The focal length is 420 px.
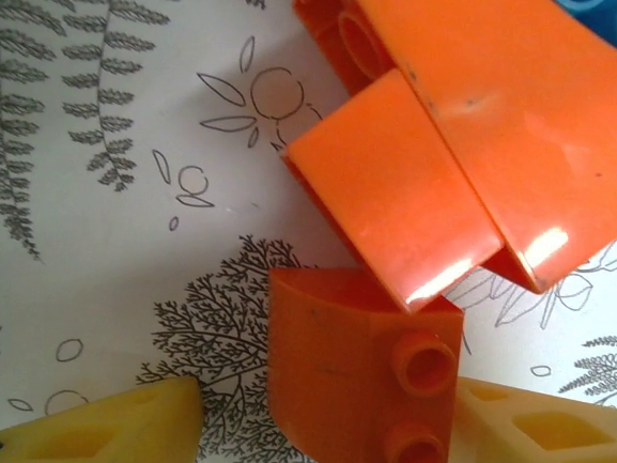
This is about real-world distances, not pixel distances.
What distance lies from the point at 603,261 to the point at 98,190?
117 mm

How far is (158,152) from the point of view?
0.279 feet

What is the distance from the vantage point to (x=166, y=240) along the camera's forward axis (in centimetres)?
8.8

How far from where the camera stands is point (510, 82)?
0.058 metres

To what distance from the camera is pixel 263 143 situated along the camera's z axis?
0.087 m

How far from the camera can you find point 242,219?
0.089 m

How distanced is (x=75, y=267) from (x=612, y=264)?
0.125m

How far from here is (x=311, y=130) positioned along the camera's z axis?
5.7cm

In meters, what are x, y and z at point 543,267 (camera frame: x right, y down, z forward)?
(0.037, 0.006, 0.063)

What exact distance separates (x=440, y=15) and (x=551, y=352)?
0.288 feet

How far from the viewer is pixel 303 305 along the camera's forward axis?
0.075m

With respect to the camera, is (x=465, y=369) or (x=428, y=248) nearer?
(x=428, y=248)

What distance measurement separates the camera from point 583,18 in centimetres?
7.0

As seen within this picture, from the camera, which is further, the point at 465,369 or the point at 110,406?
the point at 465,369

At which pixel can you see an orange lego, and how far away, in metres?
[350,379], 0.068 metres

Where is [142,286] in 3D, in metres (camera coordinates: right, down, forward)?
(-0.035, 0.012, 0.089)

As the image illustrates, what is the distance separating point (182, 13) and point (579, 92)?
7.1 cm
